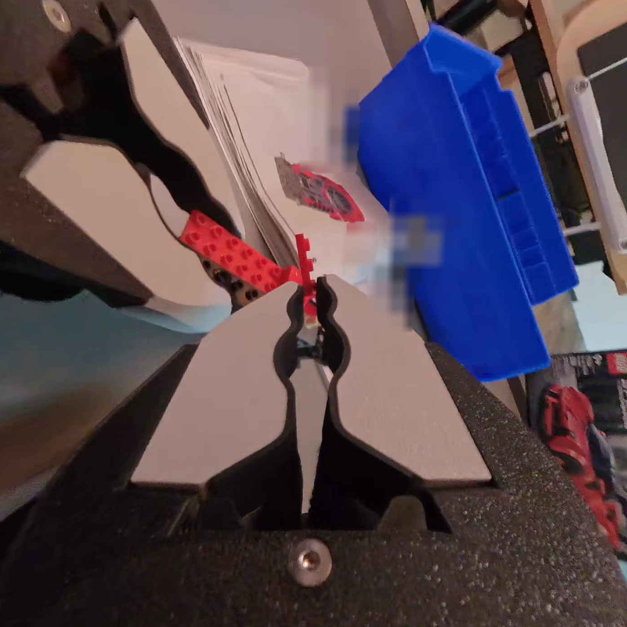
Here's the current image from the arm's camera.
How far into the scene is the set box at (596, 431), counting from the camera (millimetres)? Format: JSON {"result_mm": 484}
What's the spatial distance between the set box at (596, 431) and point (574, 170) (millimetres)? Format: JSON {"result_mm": 1457}
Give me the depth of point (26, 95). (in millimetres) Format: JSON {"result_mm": 75}
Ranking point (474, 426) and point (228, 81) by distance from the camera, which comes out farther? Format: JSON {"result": "point (228, 81)"}
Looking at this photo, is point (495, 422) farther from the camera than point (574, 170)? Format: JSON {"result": false}
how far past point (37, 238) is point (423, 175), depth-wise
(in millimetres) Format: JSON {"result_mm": 237}
